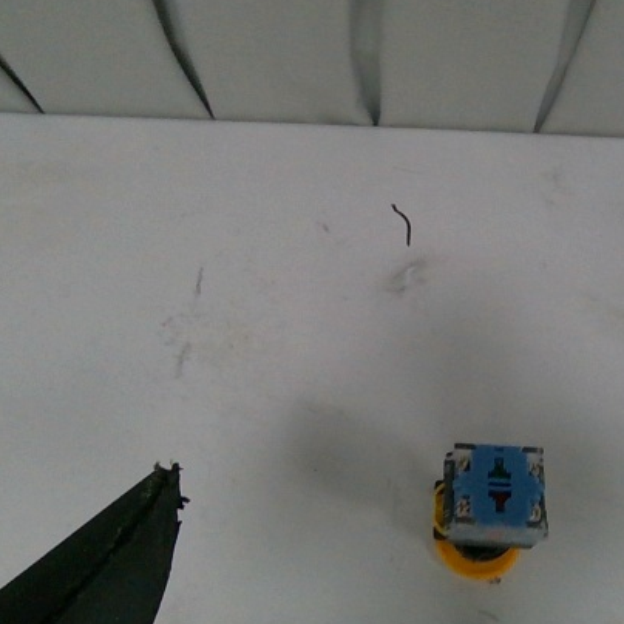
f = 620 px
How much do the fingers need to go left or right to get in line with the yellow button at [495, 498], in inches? Right: 1.4 inches.
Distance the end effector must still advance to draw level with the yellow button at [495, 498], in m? 0.079 meters.
